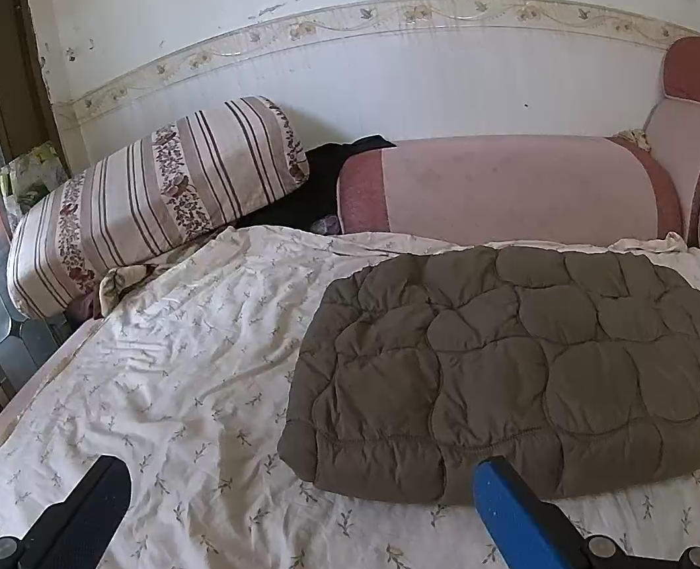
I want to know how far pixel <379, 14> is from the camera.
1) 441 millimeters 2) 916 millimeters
2)

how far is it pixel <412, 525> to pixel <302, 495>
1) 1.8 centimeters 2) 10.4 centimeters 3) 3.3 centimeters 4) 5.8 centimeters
2)

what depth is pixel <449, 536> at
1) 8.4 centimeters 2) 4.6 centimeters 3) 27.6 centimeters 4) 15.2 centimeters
3)

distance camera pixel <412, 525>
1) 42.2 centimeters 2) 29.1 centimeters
2)

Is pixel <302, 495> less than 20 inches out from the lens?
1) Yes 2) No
1)

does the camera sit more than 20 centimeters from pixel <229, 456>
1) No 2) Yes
2)

